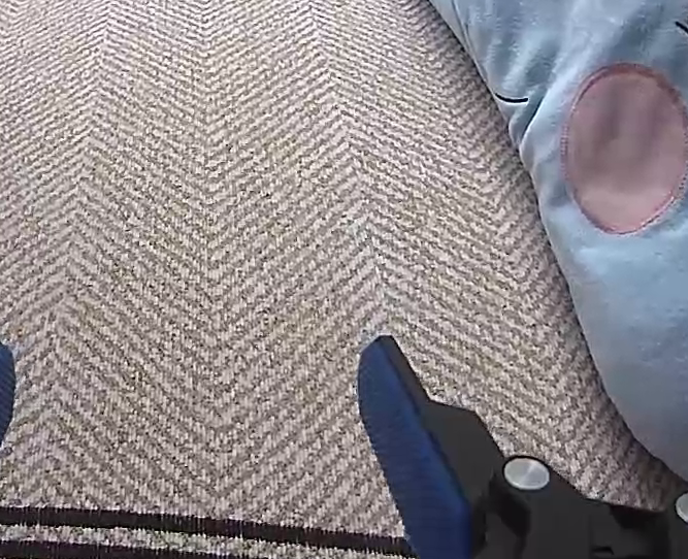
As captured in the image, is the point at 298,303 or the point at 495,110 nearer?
the point at 298,303

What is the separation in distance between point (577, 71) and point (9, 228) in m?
0.30

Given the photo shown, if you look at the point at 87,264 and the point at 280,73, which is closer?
the point at 87,264

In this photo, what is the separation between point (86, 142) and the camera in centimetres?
34.2

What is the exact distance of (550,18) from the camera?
0.974 ft

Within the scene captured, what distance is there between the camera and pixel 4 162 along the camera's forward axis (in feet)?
1.07

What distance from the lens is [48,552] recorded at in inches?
8.46

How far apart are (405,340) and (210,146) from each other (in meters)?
0.16

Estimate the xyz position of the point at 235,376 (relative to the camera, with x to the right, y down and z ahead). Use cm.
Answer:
(-4.6, 4.3, 27.2)

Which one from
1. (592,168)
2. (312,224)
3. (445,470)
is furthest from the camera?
(312,224)

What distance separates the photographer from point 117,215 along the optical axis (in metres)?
0.31

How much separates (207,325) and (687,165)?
0.22m

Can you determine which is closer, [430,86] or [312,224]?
[312,224]

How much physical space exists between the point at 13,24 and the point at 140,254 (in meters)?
0.26

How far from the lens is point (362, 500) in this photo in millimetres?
248

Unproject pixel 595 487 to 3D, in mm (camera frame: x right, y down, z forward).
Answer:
(117, 93, 258)

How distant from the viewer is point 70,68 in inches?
15.04

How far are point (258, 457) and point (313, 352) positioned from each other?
55 mm

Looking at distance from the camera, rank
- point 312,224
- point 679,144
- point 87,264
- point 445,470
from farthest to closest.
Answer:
point 312,224, point 87,264, point 679,144, point 445,470

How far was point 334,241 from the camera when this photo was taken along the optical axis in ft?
1.05

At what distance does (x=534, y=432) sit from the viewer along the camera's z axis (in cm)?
27.2

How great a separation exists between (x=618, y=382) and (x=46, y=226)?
289 mm

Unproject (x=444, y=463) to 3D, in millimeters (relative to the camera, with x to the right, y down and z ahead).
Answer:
(15, 26, 87)
